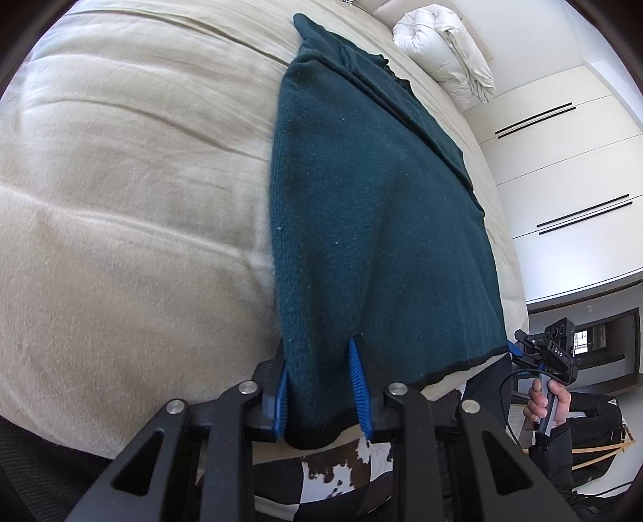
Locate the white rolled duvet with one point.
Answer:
[442,52]

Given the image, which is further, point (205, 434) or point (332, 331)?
point (332, 331)

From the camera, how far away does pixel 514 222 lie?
1.463 m

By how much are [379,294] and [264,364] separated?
0.313 ft

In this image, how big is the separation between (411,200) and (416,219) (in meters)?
0.022

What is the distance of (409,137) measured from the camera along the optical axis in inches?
11.71

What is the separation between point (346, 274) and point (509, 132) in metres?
2.520

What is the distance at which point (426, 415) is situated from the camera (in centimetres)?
6.2

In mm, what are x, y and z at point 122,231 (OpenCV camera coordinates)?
(-83, -19, 76)

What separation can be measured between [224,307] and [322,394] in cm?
6.0

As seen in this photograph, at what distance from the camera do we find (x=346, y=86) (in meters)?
0.228

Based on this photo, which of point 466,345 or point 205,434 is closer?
point 205,434

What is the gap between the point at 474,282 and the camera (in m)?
0.307

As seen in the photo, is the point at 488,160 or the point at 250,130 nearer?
the point at 250,130

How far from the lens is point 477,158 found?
2.623 ft

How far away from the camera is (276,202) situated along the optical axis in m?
0.126

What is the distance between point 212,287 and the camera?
0.101m

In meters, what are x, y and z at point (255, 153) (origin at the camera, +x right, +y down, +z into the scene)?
(-0.040, -0.074, 0.132)

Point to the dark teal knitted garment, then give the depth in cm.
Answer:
(362,201), 17.2 cm
